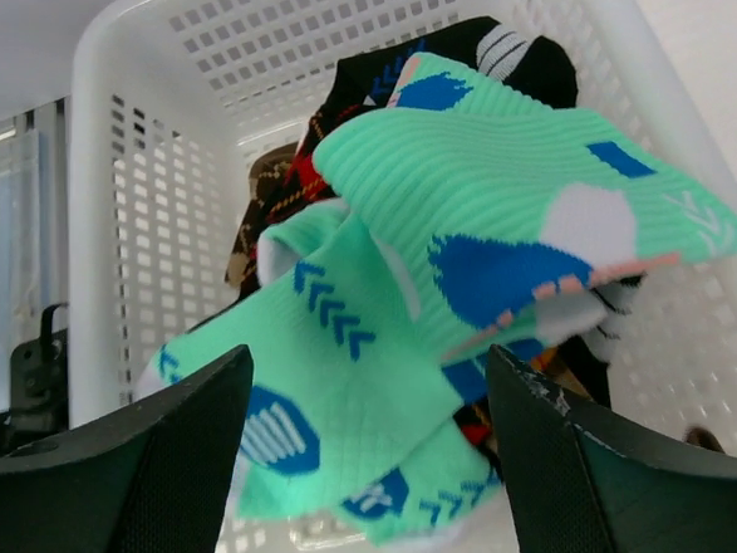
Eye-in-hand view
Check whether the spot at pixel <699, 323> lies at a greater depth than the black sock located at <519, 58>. no
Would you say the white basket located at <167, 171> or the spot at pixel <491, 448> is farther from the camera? the white basket located at <167, 171>
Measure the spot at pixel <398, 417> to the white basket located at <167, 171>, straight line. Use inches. about 8.1 inches
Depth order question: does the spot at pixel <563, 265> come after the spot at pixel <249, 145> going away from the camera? no
